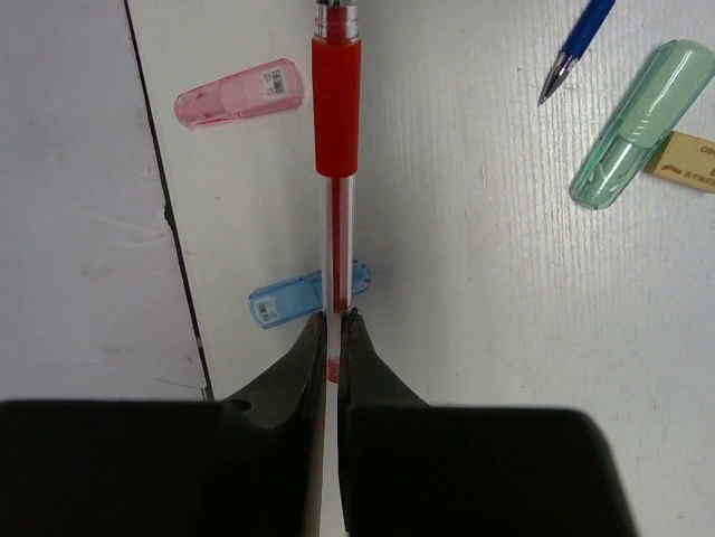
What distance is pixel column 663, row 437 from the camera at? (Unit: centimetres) 26
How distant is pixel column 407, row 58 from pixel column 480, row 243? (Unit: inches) 4
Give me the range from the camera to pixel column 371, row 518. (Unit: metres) 0.03
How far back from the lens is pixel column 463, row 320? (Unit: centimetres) 27
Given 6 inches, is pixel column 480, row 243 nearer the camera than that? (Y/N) N
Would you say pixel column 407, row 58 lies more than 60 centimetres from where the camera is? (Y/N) N
